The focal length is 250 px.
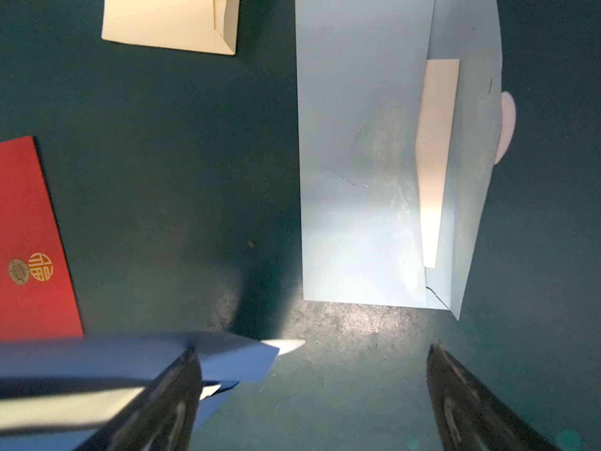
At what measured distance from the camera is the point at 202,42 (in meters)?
0.188

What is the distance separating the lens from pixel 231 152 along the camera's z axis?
199 mm

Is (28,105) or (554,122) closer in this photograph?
(554,122)

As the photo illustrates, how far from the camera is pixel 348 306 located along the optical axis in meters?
0.200

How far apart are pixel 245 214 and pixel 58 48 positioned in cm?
20.4

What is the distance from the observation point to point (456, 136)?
16.6 centimetres

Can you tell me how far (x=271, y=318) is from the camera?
214 mm

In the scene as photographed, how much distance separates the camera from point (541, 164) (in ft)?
0.527

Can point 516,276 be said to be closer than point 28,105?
Yes

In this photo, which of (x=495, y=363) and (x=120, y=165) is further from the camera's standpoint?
(x=120, y=165)

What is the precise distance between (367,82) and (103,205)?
241 mm

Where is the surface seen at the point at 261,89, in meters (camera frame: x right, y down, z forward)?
(-0.028, -0.095, 0.188)

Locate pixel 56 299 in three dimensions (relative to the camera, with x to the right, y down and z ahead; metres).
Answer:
(-0.237, 0.067, 0.255)

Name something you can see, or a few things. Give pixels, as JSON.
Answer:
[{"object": "white card strip", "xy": [39, 410]}]

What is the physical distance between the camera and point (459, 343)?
18.8 centimetres

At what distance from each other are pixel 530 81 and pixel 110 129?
31.4 centimetres

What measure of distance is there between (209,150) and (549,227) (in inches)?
9.85

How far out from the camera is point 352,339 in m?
0.204
